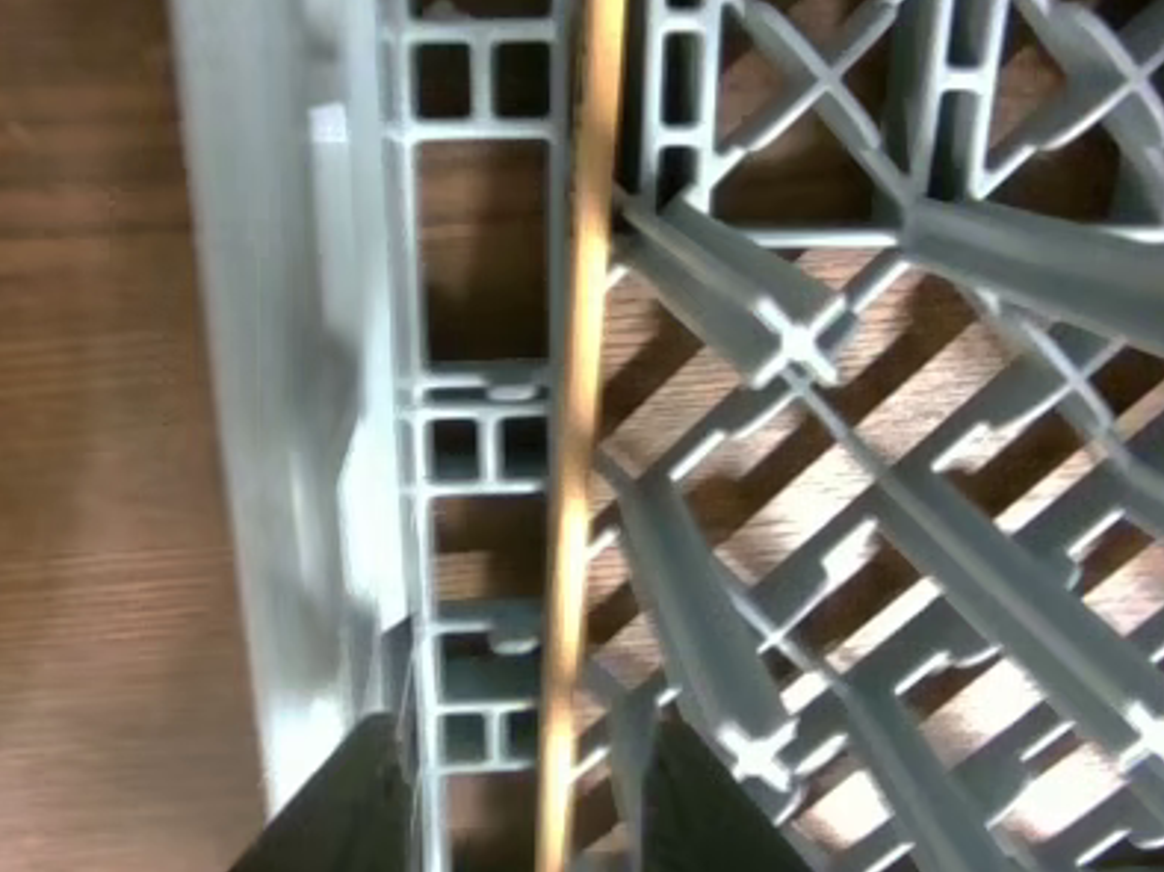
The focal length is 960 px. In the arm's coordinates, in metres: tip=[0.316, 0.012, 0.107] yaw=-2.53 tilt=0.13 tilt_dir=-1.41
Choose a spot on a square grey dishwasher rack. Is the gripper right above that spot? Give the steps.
Square grey dishwasher rack: pixel (1118, 167)
Spot straight below the gripper: (483, 446)
Offset right in the picture ≈ 0.124 m
Offset up in the picture ≈ 0.052 m
Picture right, in the arm's axes = (cos(yaw), sin(yaw)) = (cos(-2.53), sin(-2.53)) = (-0.819, -0.574)
Picture up, in the arm's axes = (-sin(yaw), cos(yaw)) = (0.574, -0.819)
Move = offset right × picture right + offset up × picture up = 0.124 × (-0.819, -0.574) + 0.052 × (0.574, -0.819) = (-0.072, -0.114) m
New position = tip + move = (0.316, 0.012) + (-0.072, -0.114) = (0.244, -0.102) m
Length of the move = √((-0.072)² + (-0.114)²) = 0.135 m
Lined up (within 0.02 m)? 0.135 ≥ 0.02, so no
